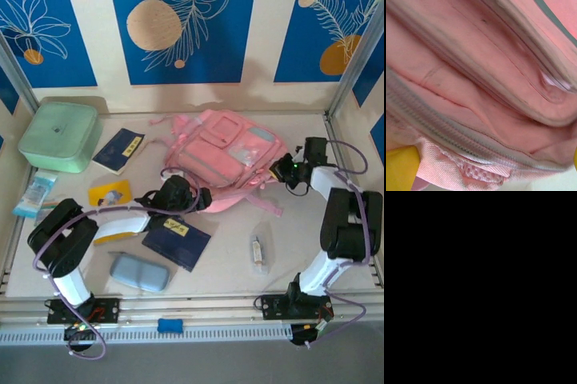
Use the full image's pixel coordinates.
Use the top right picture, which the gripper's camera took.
<question>What is the distance between the grey zipper @ column 437, row 133 and the point at column 435, row 182, measured point to point in inches? Reply in plain English.</question>
<answer>They're about 1.5 inches apart.</answer>
<question>Which object, the grey zipper @ column 437, row 133 or the point at column 484, row 107, has more distance to the camera? Reply in plain English.</question>
<answer>The point at column 484, row 107 is the more distant one.</answer>
<question>depth check: the point at column 527, row 141 beyond the point at column 400, row 102?</question>
<answer>Yep</answer>
<question>distance camera the point at column 497, row 39
Use inches. Reply in plain English.</question>
<answer>It's about 4.6 inches away.</answer>
<question>For this image, is the camera closer to the point at column 410, row 33 or not, when compared with the point at column 540, row 99?</question>
<answer>Yep</answer>
<question>distance the point at column 484, row 107 and the point at column 540, row 99
Use inches. Reply in plain English.</question>
<answer>Estimated: 2.1 inches.</answer>
